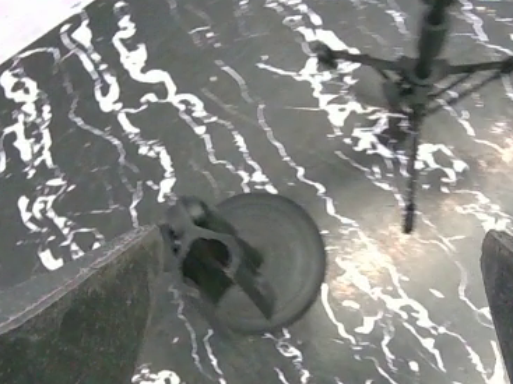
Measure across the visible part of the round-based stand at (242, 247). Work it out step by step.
Physical size ~ 11.3 cm
Endpoints: (239, 195), (249, 334)
Size in pixels = sqrt((249 - 239)**2 + (334 - 195)**2) = 139 px
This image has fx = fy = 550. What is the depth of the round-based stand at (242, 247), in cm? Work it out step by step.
Distance from the camera = focal length * physical size / size in pixels = 550 * 11.3 / 139 = 44.7 cm
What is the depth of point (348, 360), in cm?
43.4
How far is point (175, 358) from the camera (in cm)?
44.3
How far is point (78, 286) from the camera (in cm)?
10.1
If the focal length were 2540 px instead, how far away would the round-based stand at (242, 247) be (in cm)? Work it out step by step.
Distance from the camera = focal length * physical size / size in pixels = 2540 * 11.3 / 139 = 206.5 cm
